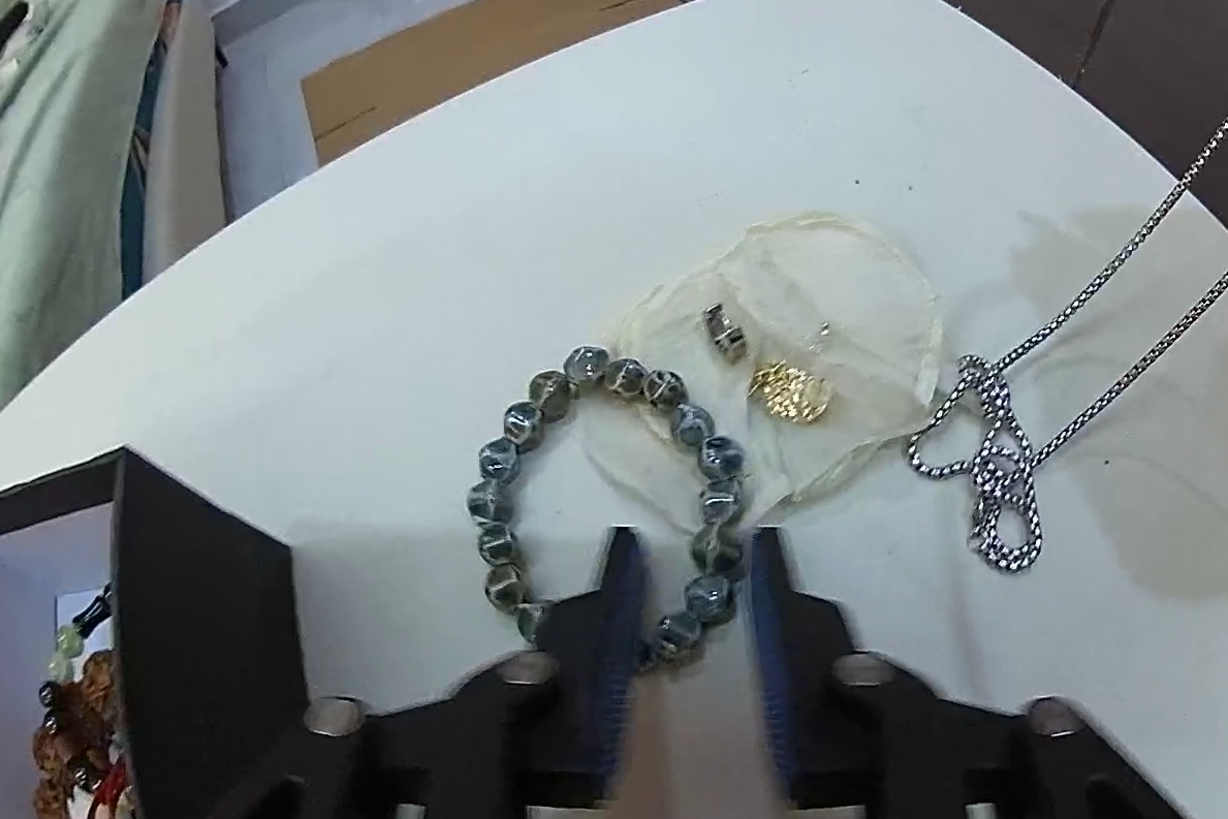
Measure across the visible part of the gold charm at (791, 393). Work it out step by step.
Real span ~ 1.9 cm
Endpoints: (750, 380), (828, 406)
Apparent span = sqrt((828 - 750)**2 + (406 - 380)**2) = 82 px
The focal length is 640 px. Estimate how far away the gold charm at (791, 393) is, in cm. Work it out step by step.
Distance from the camera = focal length * real span / apparent span = 640 * 1.9 / 82 = 14.8 cm
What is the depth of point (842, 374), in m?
0.148
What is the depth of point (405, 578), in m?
0.127
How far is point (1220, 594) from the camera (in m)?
0.117
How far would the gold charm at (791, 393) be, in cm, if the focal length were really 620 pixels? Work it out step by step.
Distance from the camera = focal length * real span / apparent span = 620 * 1.9 / 82 = 14.4 cm
